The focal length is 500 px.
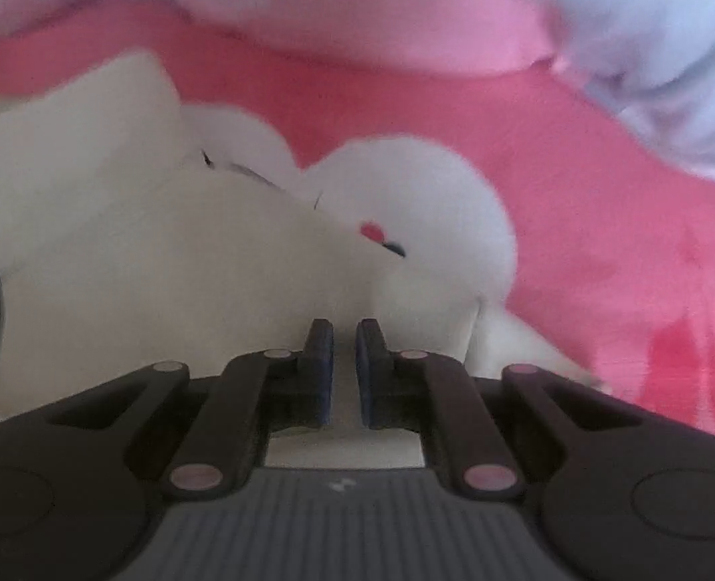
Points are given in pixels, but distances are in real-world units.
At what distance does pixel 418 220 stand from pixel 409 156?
0.04 m

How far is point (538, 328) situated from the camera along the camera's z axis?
0.602ft

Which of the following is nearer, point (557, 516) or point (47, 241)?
point (557, 516)

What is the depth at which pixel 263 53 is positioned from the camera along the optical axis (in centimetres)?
23.3

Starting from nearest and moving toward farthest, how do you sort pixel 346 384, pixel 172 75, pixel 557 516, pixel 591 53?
pixel 557 516
pixel 346 384
pixel 591 53
pixel 172 75

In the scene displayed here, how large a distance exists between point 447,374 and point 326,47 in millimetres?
175

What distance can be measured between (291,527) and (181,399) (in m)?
0.04

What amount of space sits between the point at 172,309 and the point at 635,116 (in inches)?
9.16

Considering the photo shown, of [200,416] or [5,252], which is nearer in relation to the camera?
[200,416]

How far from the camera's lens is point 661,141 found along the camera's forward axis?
8.79 inches

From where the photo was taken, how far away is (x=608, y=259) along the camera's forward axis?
0.21 m

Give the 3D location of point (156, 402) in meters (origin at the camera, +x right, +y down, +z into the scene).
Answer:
(-0.032, 0.019, 0.075)

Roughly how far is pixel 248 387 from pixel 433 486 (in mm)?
36

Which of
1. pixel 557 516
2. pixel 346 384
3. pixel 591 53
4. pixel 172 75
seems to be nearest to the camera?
pixel 557 516

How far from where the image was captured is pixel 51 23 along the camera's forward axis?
0.23 meters

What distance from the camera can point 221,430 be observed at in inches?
2.76

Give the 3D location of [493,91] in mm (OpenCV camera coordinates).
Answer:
(72, -102, 241)

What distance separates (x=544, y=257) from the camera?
0.20 meters

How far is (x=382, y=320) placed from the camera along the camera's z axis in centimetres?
14.3

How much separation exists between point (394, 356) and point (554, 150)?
183 mm

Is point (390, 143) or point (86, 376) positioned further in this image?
point (390, 143)

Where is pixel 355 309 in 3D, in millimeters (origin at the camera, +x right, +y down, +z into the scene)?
(-1, 6, 145)

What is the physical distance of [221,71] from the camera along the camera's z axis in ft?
0.75
